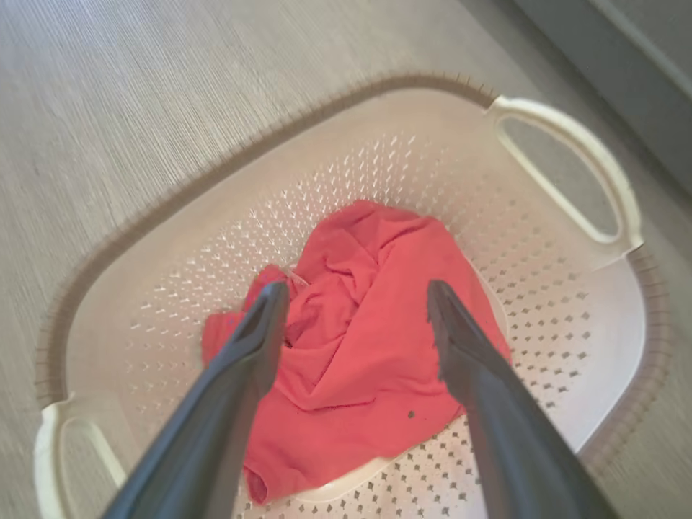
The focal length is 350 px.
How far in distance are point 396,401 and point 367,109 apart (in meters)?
0.219

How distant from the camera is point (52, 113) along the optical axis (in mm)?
391

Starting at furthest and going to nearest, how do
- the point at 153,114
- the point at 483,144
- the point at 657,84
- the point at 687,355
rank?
the point at 153,114 > the point at 687,355 > the point at 657,84 > the point at 483,144

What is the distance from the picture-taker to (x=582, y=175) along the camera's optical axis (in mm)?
359

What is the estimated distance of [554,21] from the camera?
1.044 feet

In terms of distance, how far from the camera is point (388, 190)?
0.984 feet

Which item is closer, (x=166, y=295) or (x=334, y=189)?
(x=166, y=295)

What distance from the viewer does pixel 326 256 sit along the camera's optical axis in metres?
0.286

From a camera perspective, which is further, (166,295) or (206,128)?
(206,128)

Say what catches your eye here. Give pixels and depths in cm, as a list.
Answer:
- perforated basket (557, 303): 23.8 cm
- clothing (363, 345): 26.1 cm

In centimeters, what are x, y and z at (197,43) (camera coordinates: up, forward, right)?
(25.2, 41.1, -17.3)

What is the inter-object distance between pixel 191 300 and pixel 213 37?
13.04 inches

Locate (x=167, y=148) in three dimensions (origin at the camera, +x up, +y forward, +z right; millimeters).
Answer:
(117, 377, -187)

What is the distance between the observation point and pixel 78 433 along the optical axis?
0.585 ft

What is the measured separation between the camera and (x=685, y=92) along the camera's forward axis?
24.2 cm

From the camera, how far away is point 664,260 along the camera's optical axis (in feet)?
1.098

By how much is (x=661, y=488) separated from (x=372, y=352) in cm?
29.0

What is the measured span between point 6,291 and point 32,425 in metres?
0.127
